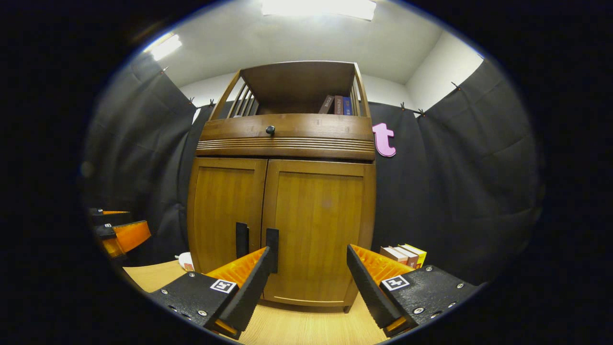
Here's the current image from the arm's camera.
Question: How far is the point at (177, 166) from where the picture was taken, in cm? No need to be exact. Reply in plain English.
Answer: 91 centimetres from the camera.

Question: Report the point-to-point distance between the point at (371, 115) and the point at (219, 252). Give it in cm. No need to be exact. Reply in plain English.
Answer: ~132 centimetres

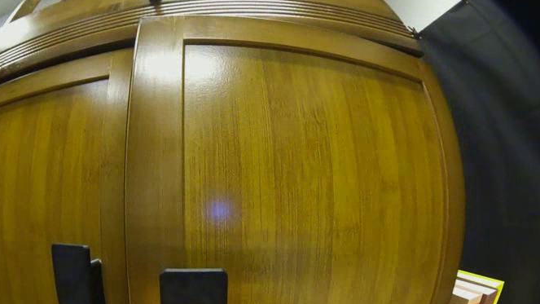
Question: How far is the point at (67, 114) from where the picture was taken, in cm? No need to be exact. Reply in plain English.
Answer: 18 centimetres from the camera.

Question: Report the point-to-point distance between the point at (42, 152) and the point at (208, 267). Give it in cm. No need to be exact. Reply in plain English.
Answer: ~19 centimetres

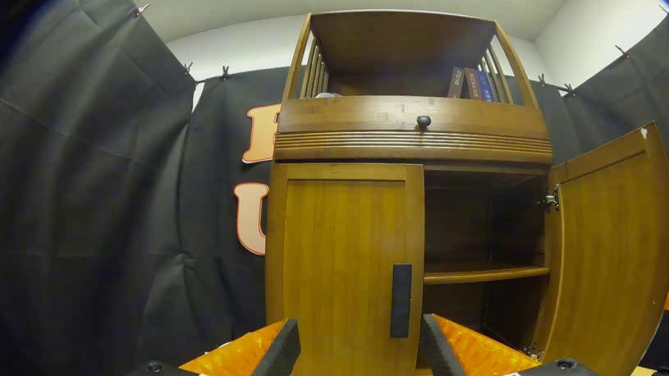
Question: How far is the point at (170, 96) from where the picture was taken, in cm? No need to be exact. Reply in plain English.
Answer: 100 centimetres from the camera.

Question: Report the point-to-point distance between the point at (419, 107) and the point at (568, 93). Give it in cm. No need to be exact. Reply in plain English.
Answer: ~121 centimetres

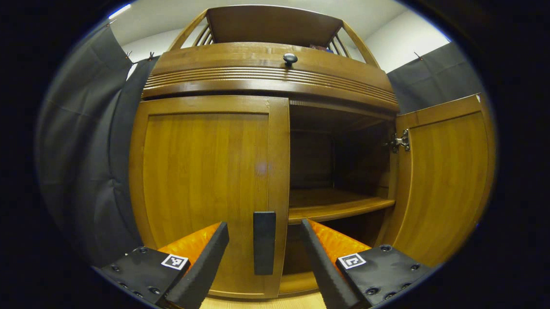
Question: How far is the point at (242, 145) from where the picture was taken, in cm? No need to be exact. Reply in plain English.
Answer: 22 centimetres from the camera.

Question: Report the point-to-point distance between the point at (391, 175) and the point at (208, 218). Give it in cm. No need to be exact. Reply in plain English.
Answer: ~40 centimetres

